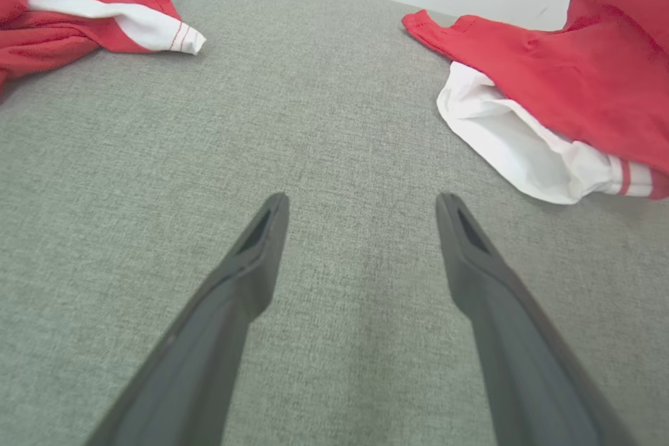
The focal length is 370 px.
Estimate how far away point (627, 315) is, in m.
0.18
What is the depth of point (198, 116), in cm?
20.6
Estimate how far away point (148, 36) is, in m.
0.22
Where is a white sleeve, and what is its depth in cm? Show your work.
Pixel: (516, 147)
Edges: (439, 93), (596, 191)
Apparent span = sqrt((596 - 439)^2 + (191 - 93)^2) = 185 px
Actual span: about 11.3 cm
Distance from the camera = focal length * actual span / apparent span = 370 * 11.3 / 185 = 22.6 cm
